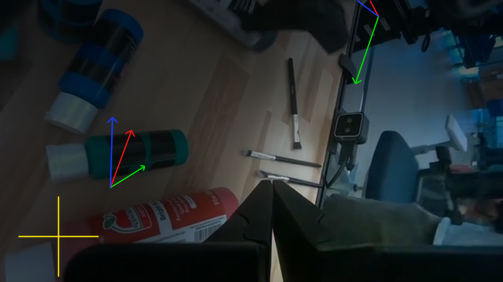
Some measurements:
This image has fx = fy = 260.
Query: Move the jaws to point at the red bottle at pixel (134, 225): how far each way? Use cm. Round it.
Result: 10 left; 6 down
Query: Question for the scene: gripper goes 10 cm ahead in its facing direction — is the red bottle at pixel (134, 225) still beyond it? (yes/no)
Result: no
